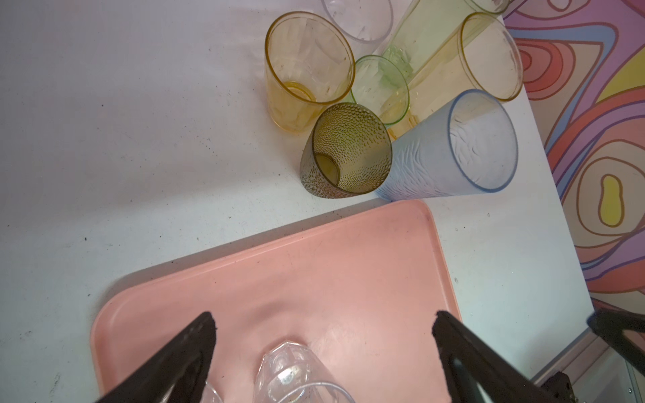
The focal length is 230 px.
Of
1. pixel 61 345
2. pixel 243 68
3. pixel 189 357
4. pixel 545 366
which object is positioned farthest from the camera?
pixel 545 366

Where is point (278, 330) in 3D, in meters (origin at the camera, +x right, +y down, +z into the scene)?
(-0.048, 0.132, 0.240)

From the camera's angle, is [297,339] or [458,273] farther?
[458,273]

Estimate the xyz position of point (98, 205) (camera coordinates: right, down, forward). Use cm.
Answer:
(-20.7, 0.6, 20.7)

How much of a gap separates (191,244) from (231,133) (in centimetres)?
11.9

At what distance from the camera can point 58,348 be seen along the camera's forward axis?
18.6 cm

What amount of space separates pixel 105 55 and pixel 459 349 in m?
0.354

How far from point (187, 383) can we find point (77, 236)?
0.686ft

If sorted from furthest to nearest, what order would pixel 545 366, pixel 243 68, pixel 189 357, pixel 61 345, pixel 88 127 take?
1. pixel 545 366
2. pixel 243 68
3. pixel 88 127
4. pixel 61 345
5. pixel 189 357

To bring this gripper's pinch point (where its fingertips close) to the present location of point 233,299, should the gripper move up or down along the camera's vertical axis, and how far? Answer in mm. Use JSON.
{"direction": "down", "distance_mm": 47}

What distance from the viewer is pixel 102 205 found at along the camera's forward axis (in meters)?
0.208

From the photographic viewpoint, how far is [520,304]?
0.368 metres

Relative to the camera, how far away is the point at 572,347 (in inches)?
15.45

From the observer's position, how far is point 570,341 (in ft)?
1.301

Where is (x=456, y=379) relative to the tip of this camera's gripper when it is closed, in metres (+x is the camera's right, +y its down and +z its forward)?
(0.048, 0.012, -0.013)

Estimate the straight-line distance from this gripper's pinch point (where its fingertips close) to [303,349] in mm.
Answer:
182

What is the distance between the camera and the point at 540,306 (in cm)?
38.3

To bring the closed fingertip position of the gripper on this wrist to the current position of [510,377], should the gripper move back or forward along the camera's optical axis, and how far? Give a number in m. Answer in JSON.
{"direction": "back", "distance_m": 0.033}

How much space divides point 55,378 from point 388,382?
31.7 cm

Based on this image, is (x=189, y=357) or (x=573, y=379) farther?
(x=573, y=379)

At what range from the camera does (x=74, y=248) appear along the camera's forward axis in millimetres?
197

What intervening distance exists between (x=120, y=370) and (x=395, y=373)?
0.284 m

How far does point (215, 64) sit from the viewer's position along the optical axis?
0.852 ft

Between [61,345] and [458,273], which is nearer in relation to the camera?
[61,345]

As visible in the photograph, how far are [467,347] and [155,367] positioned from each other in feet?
0.319

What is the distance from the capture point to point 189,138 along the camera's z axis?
0.788 feet

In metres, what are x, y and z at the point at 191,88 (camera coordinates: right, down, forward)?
(-0.145, -0.112, 0.248)
